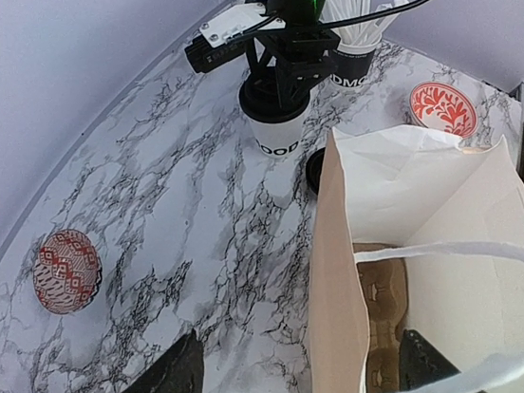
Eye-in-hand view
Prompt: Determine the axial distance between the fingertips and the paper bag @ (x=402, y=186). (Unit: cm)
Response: 13.2 cm.

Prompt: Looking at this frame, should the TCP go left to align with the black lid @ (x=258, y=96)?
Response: Yep.

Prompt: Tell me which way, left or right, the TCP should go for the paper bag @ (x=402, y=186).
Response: Right.

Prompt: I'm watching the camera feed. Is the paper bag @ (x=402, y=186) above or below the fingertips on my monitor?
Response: Above.

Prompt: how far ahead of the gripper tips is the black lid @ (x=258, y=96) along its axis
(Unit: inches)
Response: 12.7 in.

